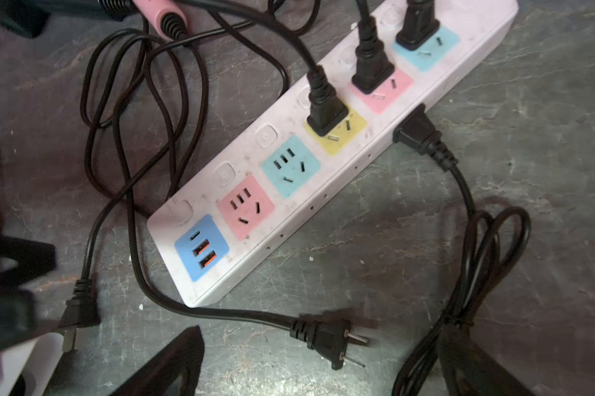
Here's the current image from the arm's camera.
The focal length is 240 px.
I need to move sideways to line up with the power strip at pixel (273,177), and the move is 3.5 cm to the left.
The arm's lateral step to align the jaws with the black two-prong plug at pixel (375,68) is 3.5 cm to the right.
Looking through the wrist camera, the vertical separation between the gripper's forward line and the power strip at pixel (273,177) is 3.0 cm up.
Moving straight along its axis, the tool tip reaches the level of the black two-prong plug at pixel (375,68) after 11.7 cm.
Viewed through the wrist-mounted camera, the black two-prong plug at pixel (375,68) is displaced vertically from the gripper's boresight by 9.5 cm up.
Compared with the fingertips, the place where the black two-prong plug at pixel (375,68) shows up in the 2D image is higher.
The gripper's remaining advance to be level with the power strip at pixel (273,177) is 9.9 cm.
